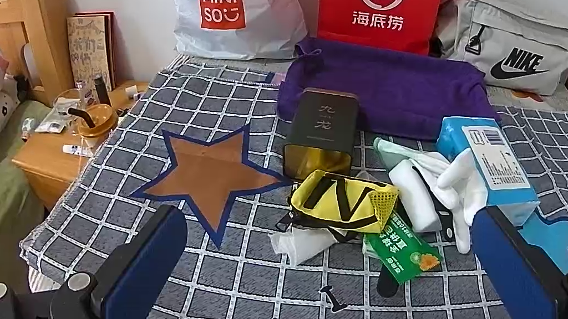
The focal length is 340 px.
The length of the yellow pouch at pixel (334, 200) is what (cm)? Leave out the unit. 10.5
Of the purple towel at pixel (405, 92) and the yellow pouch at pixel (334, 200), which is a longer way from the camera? purple towel
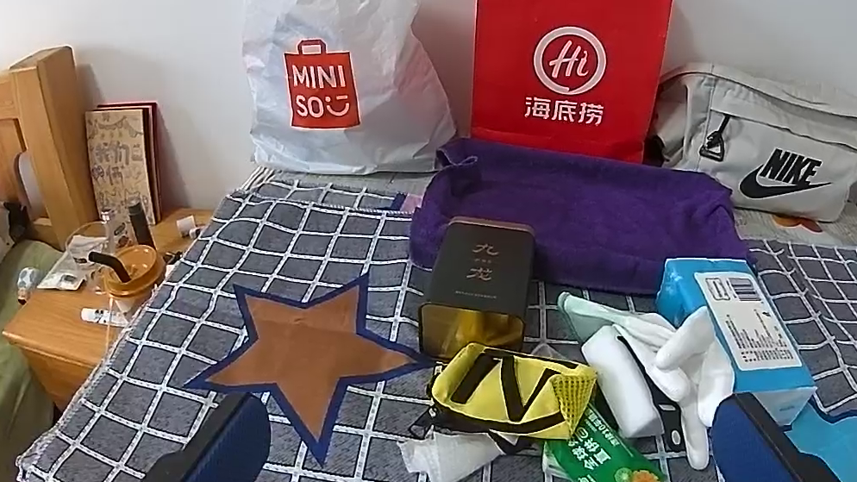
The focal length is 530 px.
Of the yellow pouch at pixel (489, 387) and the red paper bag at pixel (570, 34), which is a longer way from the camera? red paper bag
